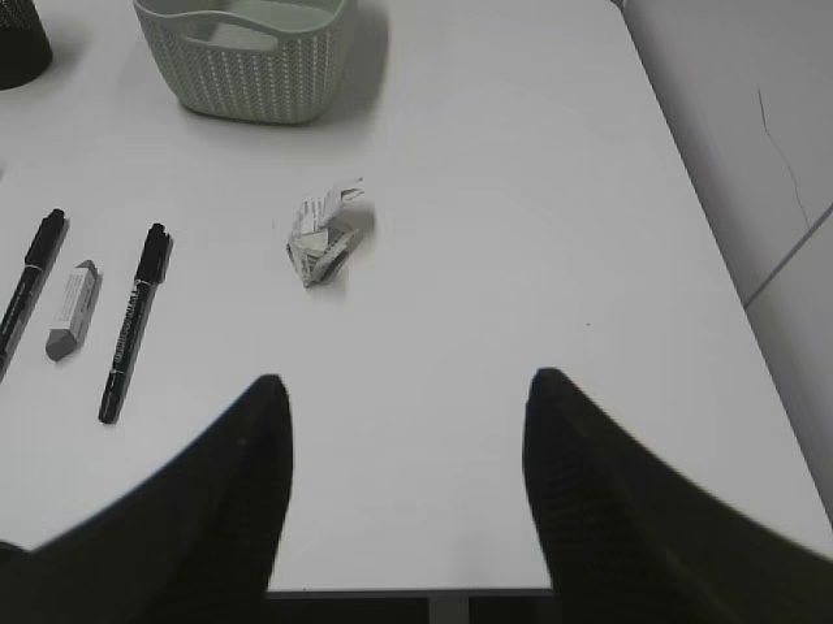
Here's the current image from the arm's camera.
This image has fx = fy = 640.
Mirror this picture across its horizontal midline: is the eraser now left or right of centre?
left
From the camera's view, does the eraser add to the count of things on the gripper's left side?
yes
